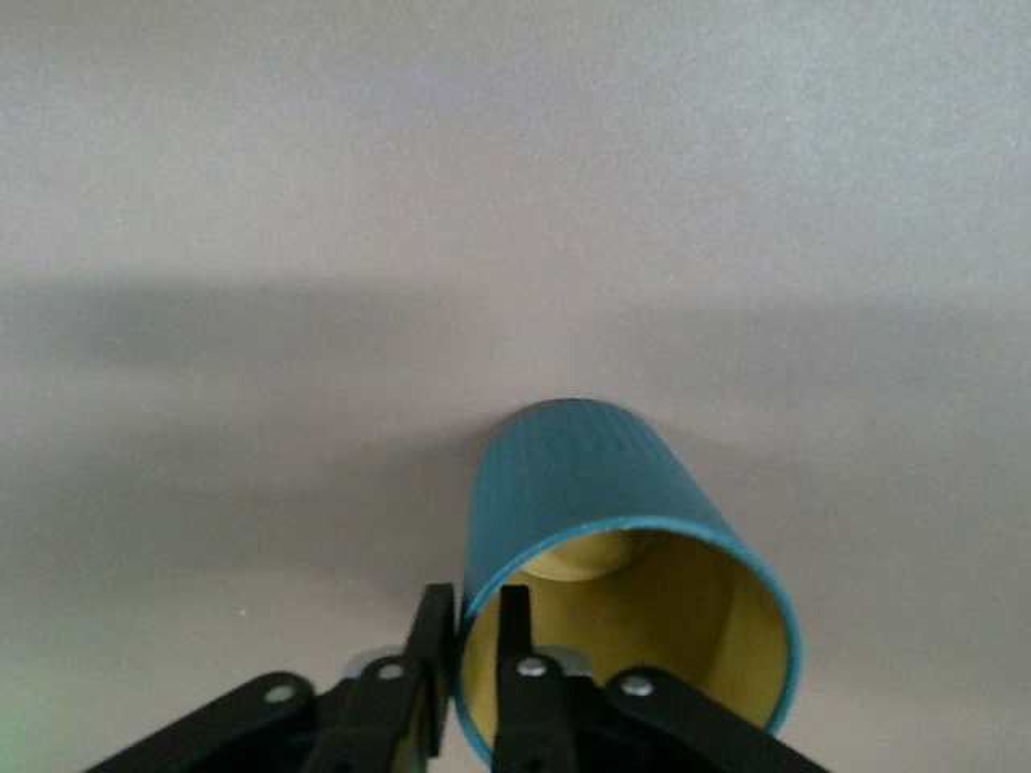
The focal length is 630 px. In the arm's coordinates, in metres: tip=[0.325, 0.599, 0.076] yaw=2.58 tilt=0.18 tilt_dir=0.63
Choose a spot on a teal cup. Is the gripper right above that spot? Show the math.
Teal cup: at (596, 483)
Going straight down, the gripper lands at: (478, 615)
Error right in the picture ≈ 0.030 m
Error up in the picture ≈ 0.038 m
Picture right, in the arm's axes = (cos(yaw), sin(yaw)) = (cos(2.58), sin(2.58)) = (-0.846, 0.533)
Picture up, in the arm's axes = (-sin(yaw), cos(yaw)) = (-0.533, -0.846)
Move = error right × picture right + error up × picture up = 0.030 × (-0.846, 0.533) + 0.038 × (-0.533, -0.846) = (-0.046, -0.016) m
New position = tip + move = (0.325, 0.599) + (-0.046, -0.016) = (0.279, 0.583) m
Length of the move = √((-0.046)² + (-0.016)²) = 0.049 m
Lined up (within 0.02 m)? 0.049 ≥ 0.02, so no
